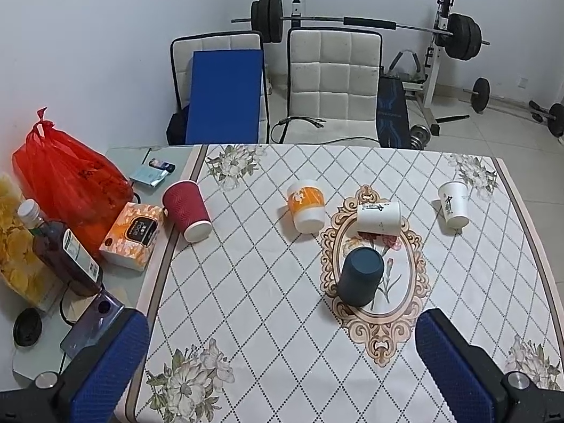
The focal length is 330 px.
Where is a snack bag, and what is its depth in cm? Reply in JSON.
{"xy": [6, 236], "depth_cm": 43.7}
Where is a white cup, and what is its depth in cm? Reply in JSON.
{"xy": [453, 192], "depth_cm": 65.2}
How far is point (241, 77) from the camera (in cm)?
122.8
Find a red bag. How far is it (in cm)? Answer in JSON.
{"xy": [78, 188], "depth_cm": 59.1}
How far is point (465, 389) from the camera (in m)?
0.072
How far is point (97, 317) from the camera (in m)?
0.552
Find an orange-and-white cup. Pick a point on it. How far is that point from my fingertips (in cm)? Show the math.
Where the fingertips would meet: at (278, 300), depth ~ 13.1 cm
Orange-and-white cup: at (305, 200), depth ~ 64.0 cm
Forward = object depth - fingertip depth = 64.0 - 13.1 = 50.9 cm
Right of the fingertips ~ 5.2 cm
Down from the fingertips ~ -6.3 cm
Distance = sqrt(forward**2 + right**2 + down**2) = sqrt(50.9**2 + 5.2**2 + (-6.3)**2) = 51.6 cm
